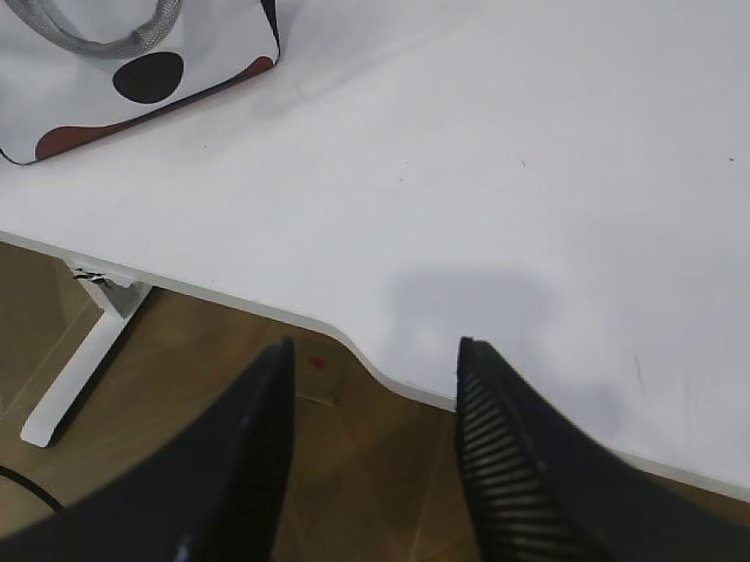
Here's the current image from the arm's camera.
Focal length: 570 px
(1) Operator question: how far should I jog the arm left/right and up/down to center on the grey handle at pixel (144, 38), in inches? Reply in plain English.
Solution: The planar move that aligns the end effector with the grey handle at pixel (144, 38) is 6.0 inches left and 1.8 inches up.
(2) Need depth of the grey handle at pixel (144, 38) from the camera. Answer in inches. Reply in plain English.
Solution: Judging by eye, the grey handle at pixel (144, 38) is 16.0 inches from the camera.
